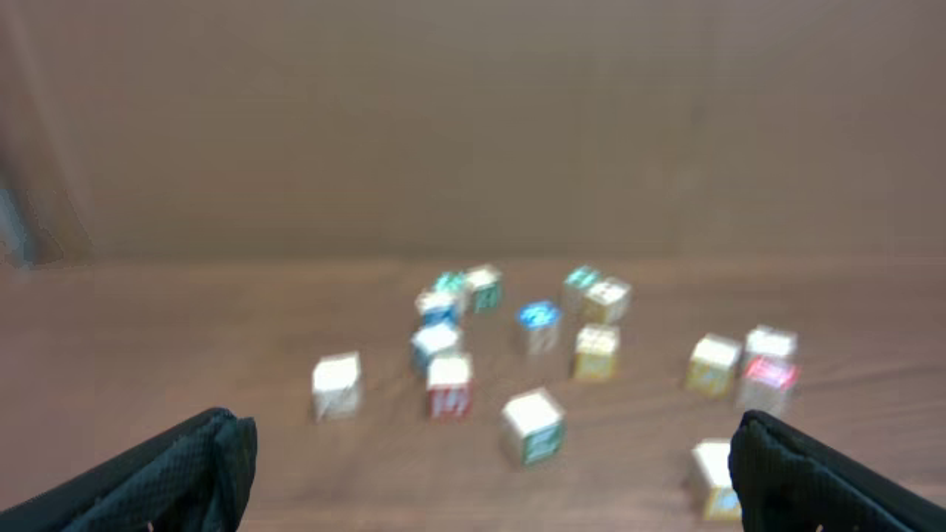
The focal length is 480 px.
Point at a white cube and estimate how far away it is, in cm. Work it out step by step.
Position in the image: (336, 374)
Edge pixels: (312, 385), (359, 385)
Size in pixels = 359 - 312 = 47 px
Actual size ≈ 3.4 cm
Depth = focal length · actual size / size in pixels = 480 · 3.4 / 47 = 34.7 cm
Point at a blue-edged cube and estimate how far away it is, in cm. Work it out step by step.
Position in the image: (540, 315)
Edge pixels: (539, 302), (539, 352)
Size in pixels = 352 - 302 = 50 px
Actual size ≈ 4.7 cm
Depth = focal length · actual size / size in pixels = 480 · 4.7 / 50 = 45.1 cm
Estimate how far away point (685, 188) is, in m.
0.617
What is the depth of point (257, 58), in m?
0.548
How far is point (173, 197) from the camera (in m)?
0.622
